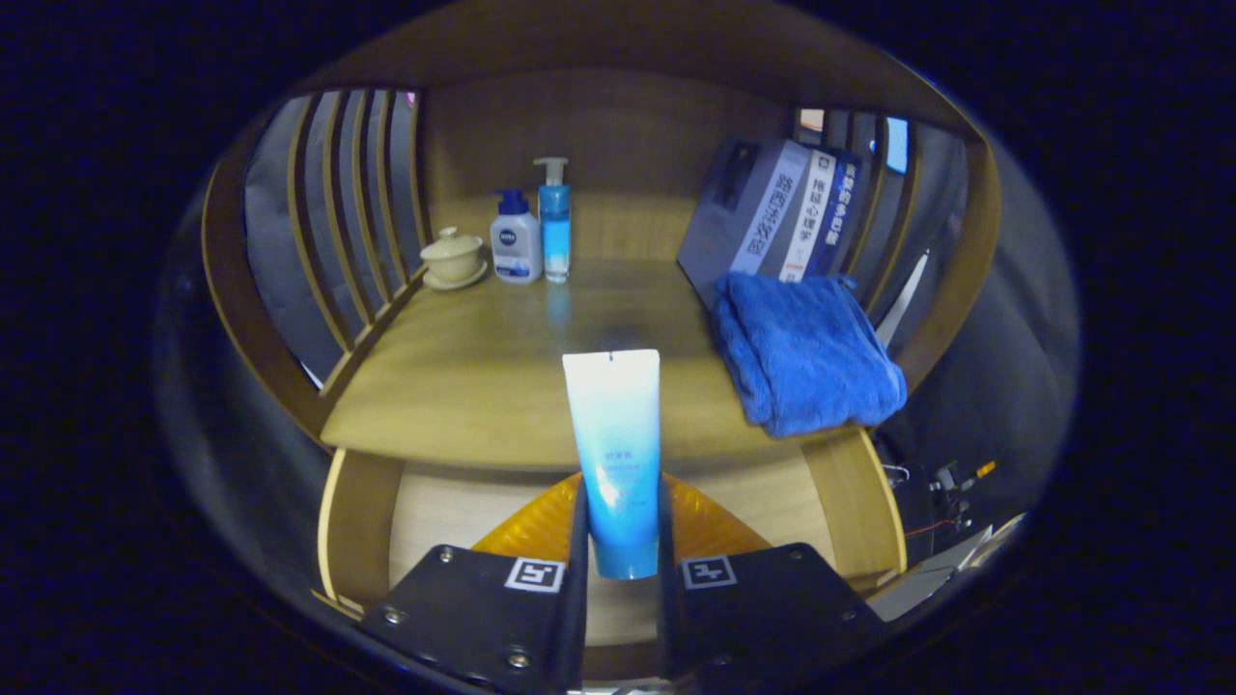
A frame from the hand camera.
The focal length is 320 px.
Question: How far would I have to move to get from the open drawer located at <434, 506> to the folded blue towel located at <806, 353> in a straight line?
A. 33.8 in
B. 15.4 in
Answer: B.

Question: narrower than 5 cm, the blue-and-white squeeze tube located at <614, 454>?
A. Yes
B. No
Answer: A.

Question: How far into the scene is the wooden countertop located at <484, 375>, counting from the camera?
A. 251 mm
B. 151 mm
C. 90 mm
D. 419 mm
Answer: A.

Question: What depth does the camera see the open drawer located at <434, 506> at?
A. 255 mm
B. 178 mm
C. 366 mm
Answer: A.

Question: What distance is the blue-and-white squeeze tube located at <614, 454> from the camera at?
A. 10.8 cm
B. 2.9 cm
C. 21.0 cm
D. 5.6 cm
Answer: A.

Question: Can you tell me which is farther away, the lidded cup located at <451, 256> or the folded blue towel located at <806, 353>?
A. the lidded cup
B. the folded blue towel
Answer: A.

